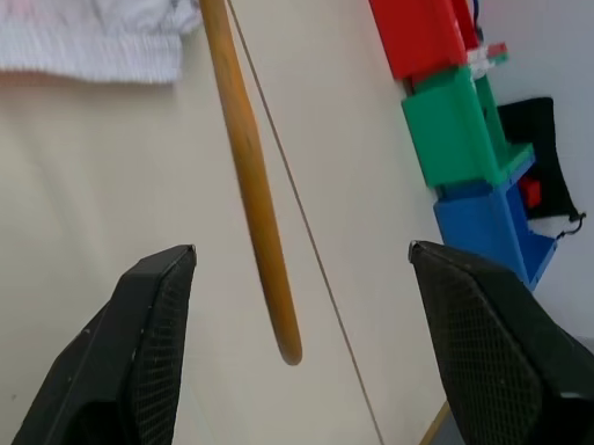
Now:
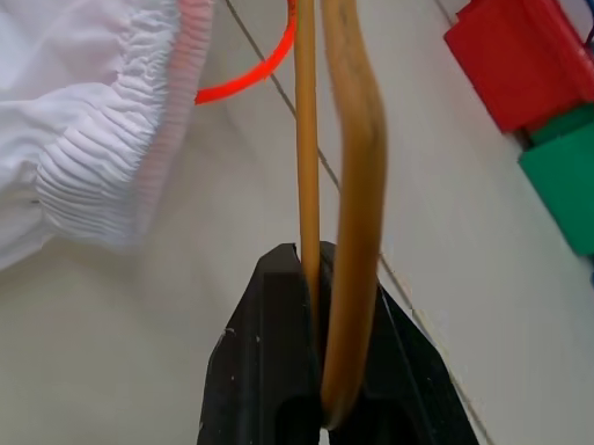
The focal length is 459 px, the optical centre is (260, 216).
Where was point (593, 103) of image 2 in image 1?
[455, 65]
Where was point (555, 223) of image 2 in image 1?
[417, 157]
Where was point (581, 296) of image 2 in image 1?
[422, 213]
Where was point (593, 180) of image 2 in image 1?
[447, 126]
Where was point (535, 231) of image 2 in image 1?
[400, 157]
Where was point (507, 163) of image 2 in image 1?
[391, 103]
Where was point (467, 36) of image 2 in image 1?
out of view
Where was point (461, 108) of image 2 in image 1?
[365, 50]
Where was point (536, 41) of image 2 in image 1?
[428, 9]
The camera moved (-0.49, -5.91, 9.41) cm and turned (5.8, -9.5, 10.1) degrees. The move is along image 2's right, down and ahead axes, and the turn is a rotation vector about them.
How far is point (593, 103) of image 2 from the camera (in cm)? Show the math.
Same point in image 1: (455, 65)
Lens distortion: small
Without the rotation = (455, 65) rotated by (-5.8, 9.5, -10.1) degrees = (516, 65)
Shift in x = 516 − 593 = -77 px
Pixels from centre = 516 − 260 = 256 px
Depth = (focal length × move right − pixels from centre × move ahead) ÷ shift = (459 × (-0.49) − 256 × 9.41) ÷ (-77) = (-224.91 − 2408.96) ÷ (-77) = -2633.87 ÷ (-77) = 34.2 cm
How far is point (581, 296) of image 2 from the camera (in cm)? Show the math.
Same point in image 1: (422, 213)
Lens distortion: small
Without the rotation = (422, 213) rotated by (-5.8, 9.5, -10.1) degrees = (515, 223)
Shift in y = 223 − 296 = -73 px
Pixels from centre = 223 − 216 = 7 px
Depth = (focal length × move down − pixels from centre × move ahead) ÷ shift = (459 × (-5.91) − 7 × 9.41) ÷ (-73) = (-2712.69 − 65.87) ÷ (-73) = -2778.56 ÷ (-73) = 38.1 cm
